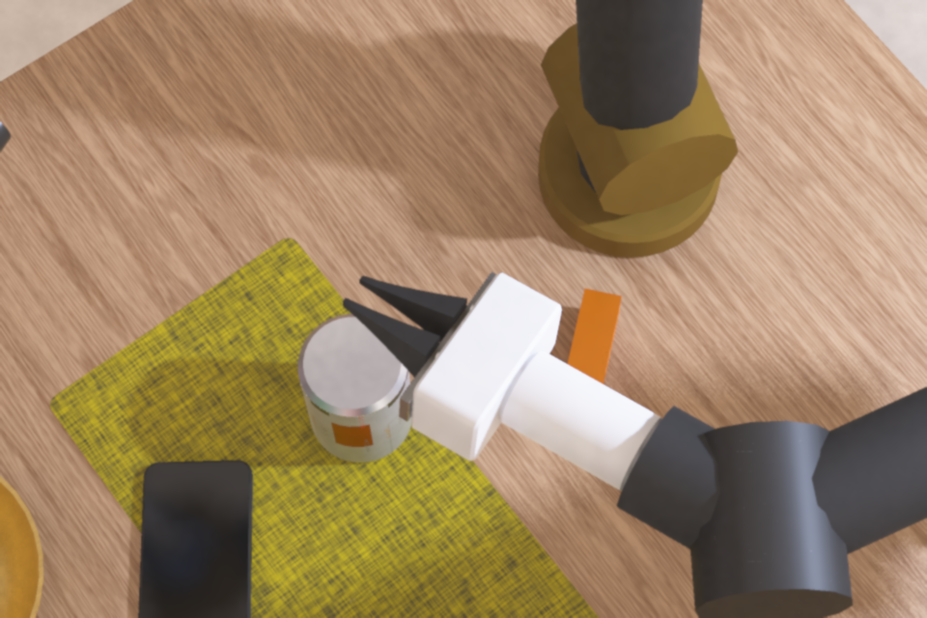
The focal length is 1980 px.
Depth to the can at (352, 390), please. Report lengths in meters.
1.3 m
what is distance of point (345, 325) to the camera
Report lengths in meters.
1.3 m
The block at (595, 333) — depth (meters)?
1.4 m
